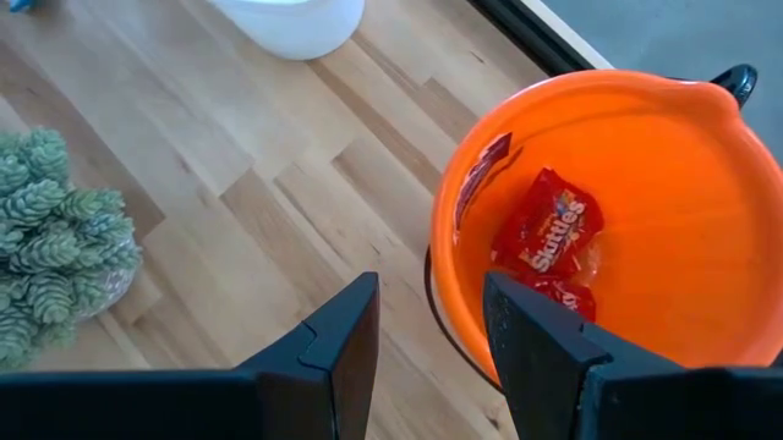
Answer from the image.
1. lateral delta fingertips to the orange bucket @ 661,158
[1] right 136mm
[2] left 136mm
1
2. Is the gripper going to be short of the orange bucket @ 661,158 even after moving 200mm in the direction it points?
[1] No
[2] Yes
1
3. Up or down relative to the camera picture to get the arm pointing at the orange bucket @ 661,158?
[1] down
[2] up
2
